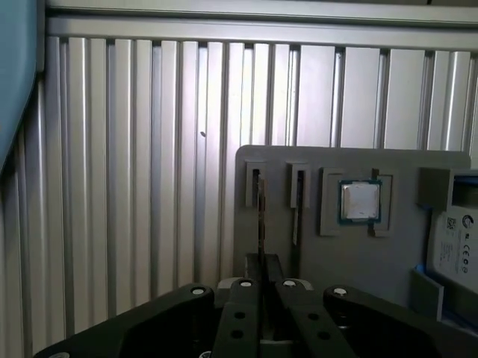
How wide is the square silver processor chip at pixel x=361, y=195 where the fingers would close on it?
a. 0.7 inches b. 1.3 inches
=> b.
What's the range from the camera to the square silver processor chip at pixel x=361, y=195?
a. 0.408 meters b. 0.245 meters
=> b.
